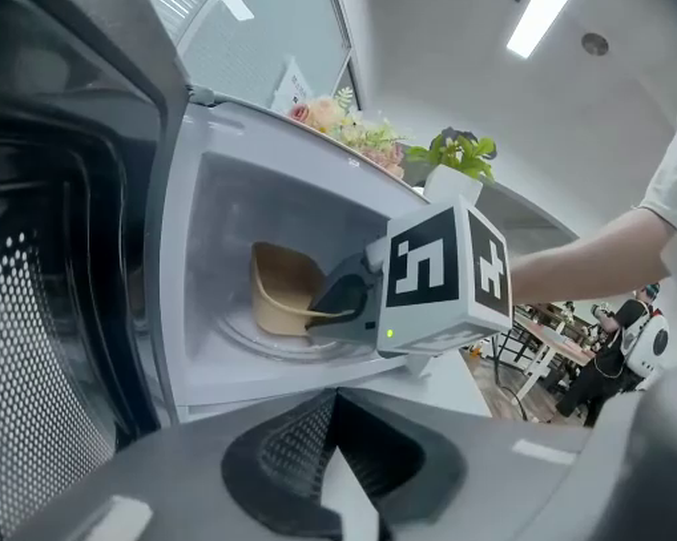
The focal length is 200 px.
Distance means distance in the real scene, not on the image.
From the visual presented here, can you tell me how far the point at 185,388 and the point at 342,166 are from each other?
0.690 ft

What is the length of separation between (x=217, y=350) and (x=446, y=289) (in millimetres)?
207

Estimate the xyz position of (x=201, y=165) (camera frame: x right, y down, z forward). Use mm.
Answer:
(-77, -62, 97)

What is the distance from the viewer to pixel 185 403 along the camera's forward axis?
0.126m

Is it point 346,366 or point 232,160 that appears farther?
point 346,366

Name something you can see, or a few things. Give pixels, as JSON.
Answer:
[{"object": "door", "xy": [9, 340]}, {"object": "beige food container", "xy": [278, 289]}]

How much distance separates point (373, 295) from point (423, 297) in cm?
7.5

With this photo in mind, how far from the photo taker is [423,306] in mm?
99

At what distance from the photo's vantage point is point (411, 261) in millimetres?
116

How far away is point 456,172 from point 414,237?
188 mm

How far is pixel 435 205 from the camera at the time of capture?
0.111m

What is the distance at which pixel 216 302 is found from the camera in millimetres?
250

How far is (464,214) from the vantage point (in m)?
0.093

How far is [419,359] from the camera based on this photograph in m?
0.286

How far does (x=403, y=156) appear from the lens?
27.9cm

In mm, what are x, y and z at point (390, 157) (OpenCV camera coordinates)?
(73, -162, 265)

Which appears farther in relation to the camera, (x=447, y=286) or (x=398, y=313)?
(x=398, y=313)

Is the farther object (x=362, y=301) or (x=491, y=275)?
(x=362, y=301)
